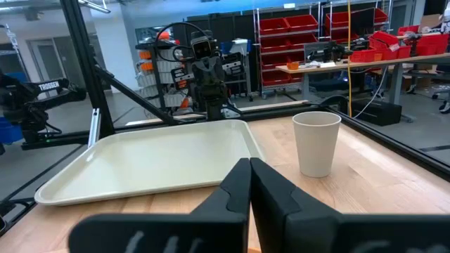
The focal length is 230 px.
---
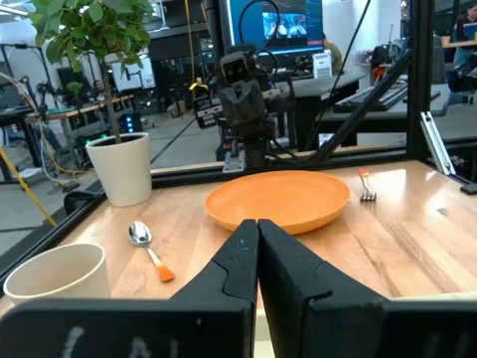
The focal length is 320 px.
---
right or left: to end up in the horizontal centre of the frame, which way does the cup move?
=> right
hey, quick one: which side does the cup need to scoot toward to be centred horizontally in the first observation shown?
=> left
